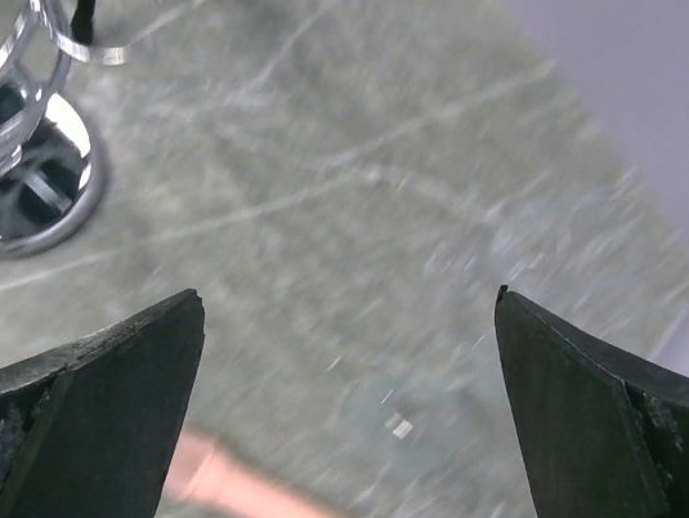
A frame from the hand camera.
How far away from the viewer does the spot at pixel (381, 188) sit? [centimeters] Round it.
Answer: Approx. 50 centimeters
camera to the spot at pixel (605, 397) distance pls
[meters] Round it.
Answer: Approx. 0.08 meters
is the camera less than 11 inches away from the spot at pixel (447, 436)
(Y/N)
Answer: N
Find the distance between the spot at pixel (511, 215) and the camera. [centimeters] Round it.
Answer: Approx. 54 centimeters
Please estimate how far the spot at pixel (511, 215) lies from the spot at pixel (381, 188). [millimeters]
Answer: Approx. 152 millimeters
